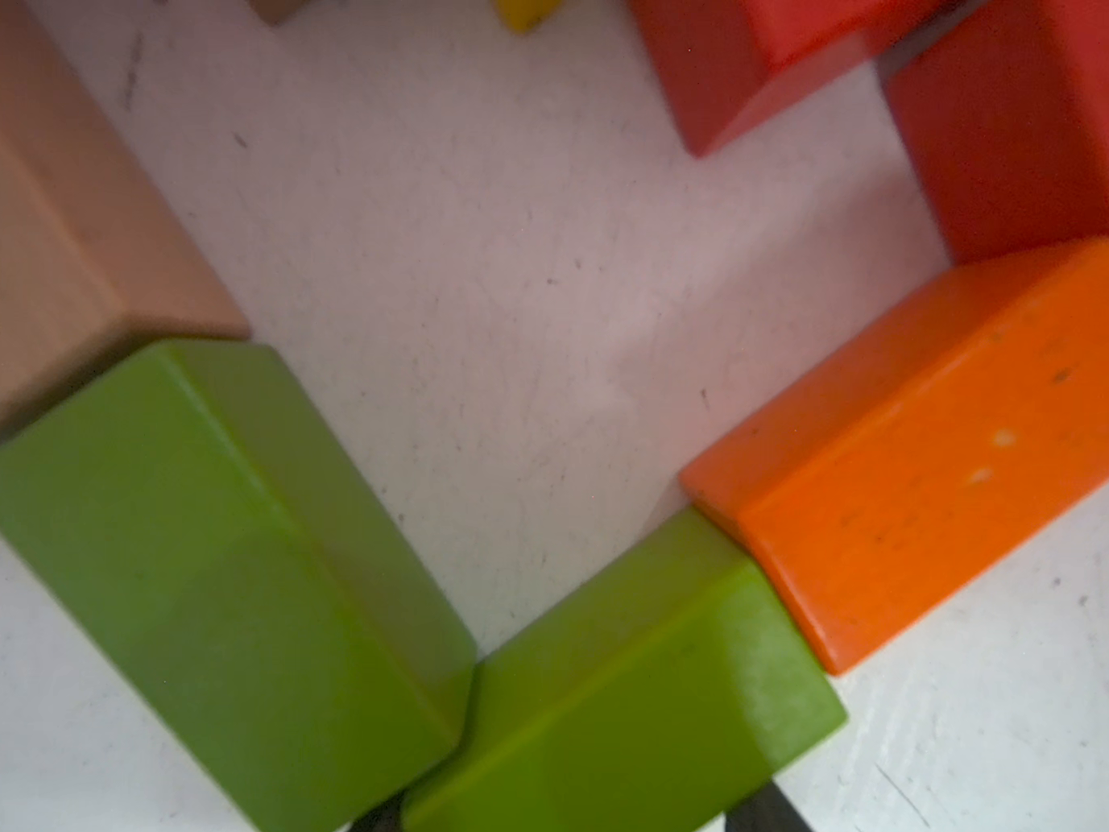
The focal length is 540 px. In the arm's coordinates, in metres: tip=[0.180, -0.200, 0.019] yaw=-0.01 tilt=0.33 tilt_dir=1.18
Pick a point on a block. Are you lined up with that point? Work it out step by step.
Block: pixel (184, 505)
Where the gripper would land: (570, 781)
Offset right in the image ≈ -0.049 m
Offset up in the image ≈ 0.052 m
Image right, in the arm's axes = (cos(yaw), sin(yaw)) = (cos(-0.01), sin(-0.01)) = (1.000, -0.010)
Image up, in the arm's axes = (-sin(yaw), cos(yaw)) = (0.010, 1.000)
Move = offset right · image right + offset up · image up = -0.049 · (1.000, -0.010) + 0.052 · (0.010, 1.000) = (-0.048, 0.052) m
Target = tip + move = (0.180, -0.200) + (-0.048, 0.052) = (0.132, -0.148) m
Length of the move = √((-0.048)² + 0.052²) = 0.071 m
Lined up (within 0.02 m)? 0.071 ≥ 0.02, so no
